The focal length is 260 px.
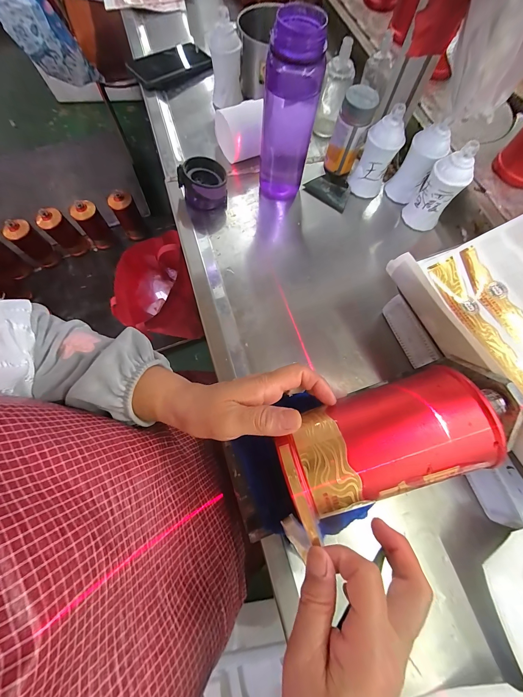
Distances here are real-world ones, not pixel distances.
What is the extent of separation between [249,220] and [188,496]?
40.0cm

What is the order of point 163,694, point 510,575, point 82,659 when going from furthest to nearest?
point 510,575 > point 163,694 > point 82,659

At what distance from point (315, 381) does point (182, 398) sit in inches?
4.63

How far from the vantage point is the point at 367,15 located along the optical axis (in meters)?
0.614

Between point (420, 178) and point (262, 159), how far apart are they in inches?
10.13

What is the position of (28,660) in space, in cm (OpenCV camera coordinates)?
(-10.2, 13.6, 11.4)

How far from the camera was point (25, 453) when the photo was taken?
0.162 metres

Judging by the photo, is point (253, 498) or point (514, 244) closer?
point (253, 498)

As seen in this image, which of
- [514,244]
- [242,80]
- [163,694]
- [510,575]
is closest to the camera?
[163,694]

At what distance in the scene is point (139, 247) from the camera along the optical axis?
74.4 centimetres

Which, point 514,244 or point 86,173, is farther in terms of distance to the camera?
point 86,173

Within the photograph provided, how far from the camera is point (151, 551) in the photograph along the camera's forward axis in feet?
0.664

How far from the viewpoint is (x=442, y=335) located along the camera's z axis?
27.3 centimetres

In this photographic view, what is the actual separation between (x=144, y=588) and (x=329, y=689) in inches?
5.10

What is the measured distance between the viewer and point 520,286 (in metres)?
0.347

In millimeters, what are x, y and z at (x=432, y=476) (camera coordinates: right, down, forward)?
(130, 97, 198)

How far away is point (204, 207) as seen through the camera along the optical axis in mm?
424

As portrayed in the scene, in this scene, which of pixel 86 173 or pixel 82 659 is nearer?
pixel 82 659

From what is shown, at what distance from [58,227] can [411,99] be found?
1.122m

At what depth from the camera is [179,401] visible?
0.226m

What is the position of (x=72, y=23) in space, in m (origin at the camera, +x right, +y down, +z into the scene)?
(-0.695, -1.195, 0.959)

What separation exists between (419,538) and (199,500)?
24.6 centimetres

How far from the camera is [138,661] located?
0.540ft
